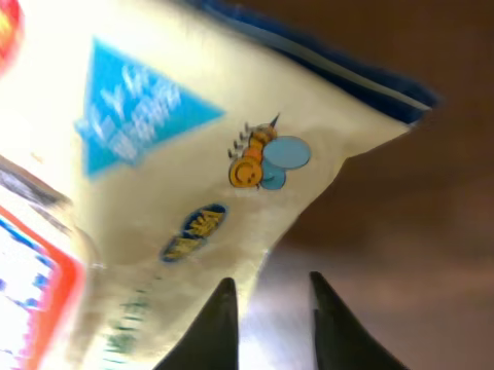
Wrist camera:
Which way to the large snack bag at x=190, y=137 from the tool tip, left or right?
A: left B: right

A

Tell me whether the large snack bag at x=190, y=137 is above or below the gripper axis in the wrist view, and how far.
A: up by 0.039 m B: down by 0.039 m

A

Please estimate how far the large snack bag at x=190, y=137 lies ahead of the gripper tips along its pointing axis.
A: 0.022 m B: 0.035 m C: 0.086 m D: 0.055 m

B

